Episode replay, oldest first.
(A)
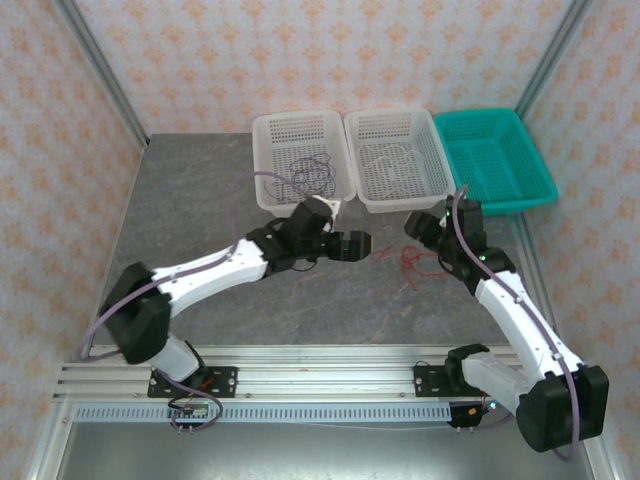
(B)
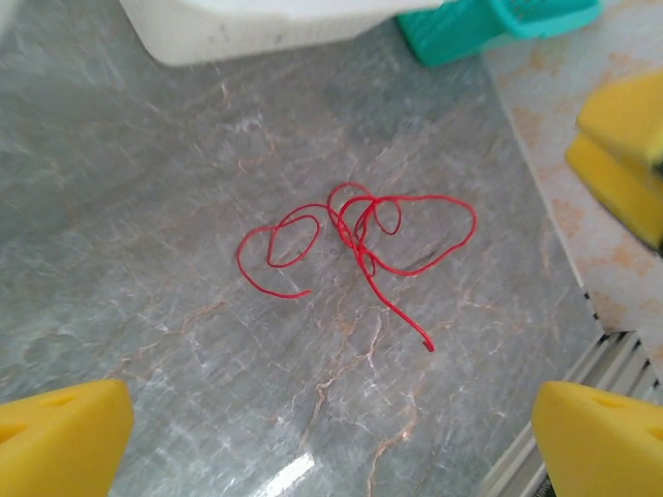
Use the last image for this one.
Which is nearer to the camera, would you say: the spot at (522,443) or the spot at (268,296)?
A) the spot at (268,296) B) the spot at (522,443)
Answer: A)
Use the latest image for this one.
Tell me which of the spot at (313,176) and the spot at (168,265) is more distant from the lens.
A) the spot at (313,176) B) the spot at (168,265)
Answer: A)
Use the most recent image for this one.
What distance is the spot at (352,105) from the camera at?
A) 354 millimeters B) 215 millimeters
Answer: A)
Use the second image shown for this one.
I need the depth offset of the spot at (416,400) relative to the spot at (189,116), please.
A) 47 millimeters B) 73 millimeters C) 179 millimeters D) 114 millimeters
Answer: A)
